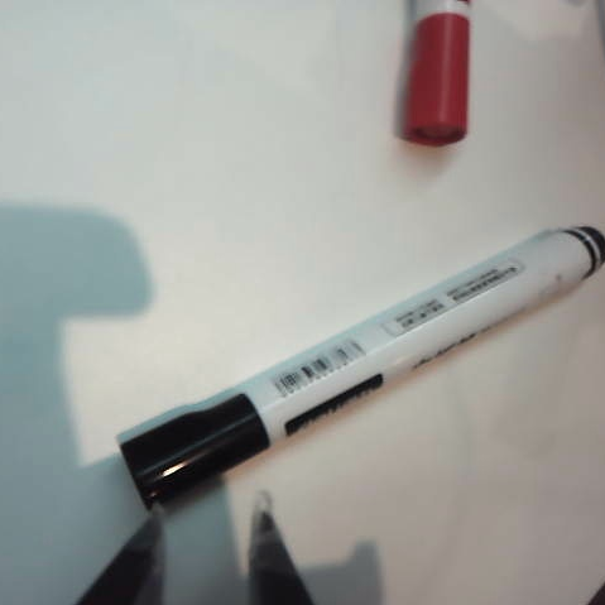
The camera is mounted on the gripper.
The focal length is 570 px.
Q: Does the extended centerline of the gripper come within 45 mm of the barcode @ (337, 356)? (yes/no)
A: Yes
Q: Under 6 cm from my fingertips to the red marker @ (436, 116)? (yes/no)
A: No
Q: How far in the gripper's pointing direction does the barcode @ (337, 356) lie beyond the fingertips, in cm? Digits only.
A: 5.4
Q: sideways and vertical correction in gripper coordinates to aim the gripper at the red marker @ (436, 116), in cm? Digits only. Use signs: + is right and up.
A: [5.4, 4.9]
